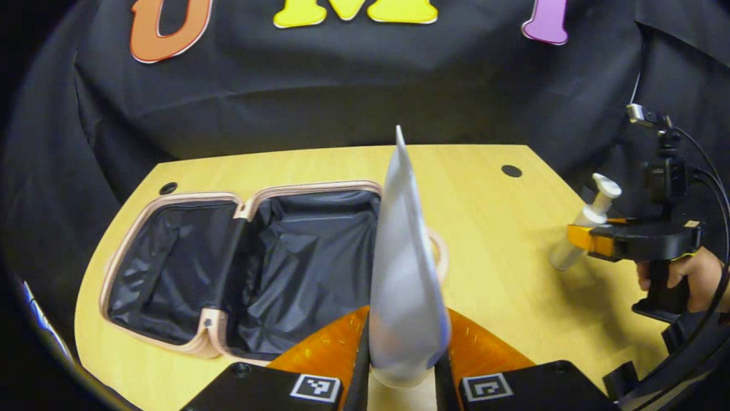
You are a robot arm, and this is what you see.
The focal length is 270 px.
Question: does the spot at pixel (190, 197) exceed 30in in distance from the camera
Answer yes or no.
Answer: no

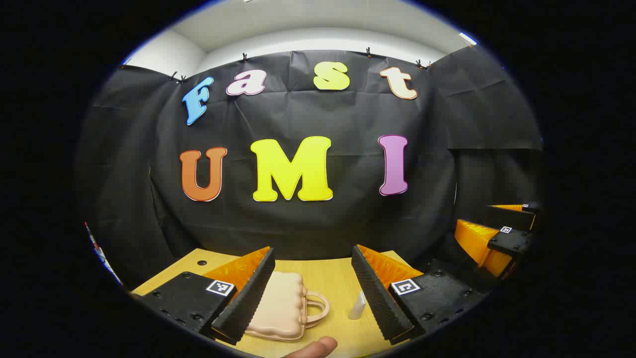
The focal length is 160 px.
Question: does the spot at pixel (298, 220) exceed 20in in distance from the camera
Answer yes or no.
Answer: yes

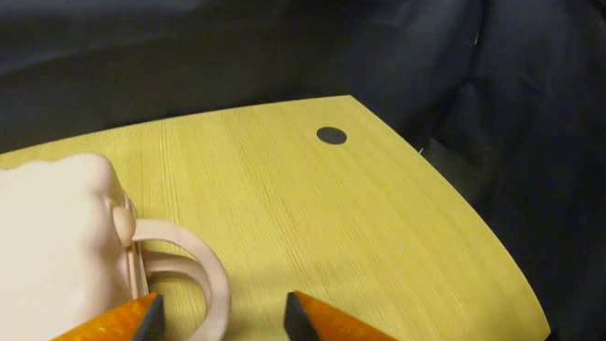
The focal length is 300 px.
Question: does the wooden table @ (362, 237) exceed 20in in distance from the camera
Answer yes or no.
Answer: no

